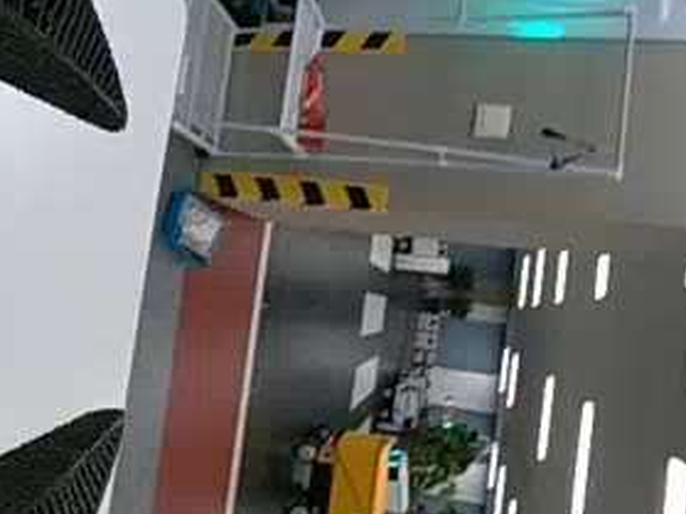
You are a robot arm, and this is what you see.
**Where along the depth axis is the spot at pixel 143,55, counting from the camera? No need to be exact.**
Roughly 49 cm from the viewpoint.

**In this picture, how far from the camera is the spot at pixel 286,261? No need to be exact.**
Maybe 362 cm.

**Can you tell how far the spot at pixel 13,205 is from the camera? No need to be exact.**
It's about 36 cm away.

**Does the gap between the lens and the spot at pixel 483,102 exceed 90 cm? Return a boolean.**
True

